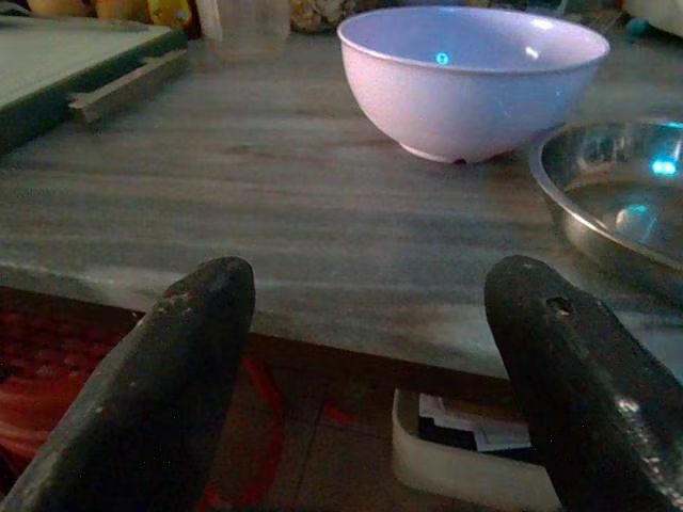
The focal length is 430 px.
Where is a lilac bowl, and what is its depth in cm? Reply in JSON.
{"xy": [470, 75], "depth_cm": 19.4}
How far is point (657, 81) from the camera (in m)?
0.384
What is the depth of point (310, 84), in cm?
38.1
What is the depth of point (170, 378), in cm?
6.2
